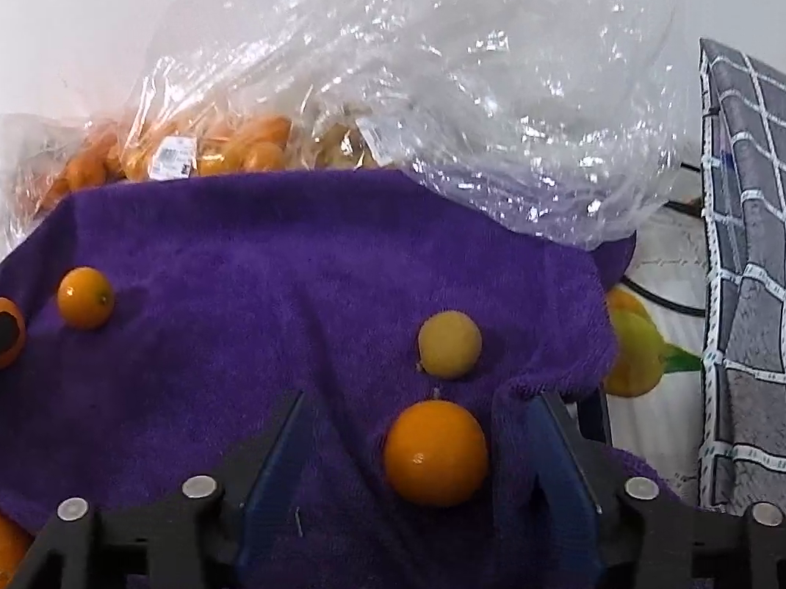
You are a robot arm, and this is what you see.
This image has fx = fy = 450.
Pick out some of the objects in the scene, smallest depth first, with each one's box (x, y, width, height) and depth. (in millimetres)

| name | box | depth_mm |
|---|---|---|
| orange fruit | [383, 400, 106, 107] | 122 |
| brown round fruit | [417, 311, 66, 69] | 162 |
| orange fruit | [57, 267, 58, 63] | 186 |
| orange fruit | [605, 286, 47, 36] | 204 |
| orange fruit | [242, 142, 43, 31] | 294 |
| orange fruit | [234, 116, 58, 34] | 305 |
| orange fruit | [65, 151, 42, 41] | 323 |

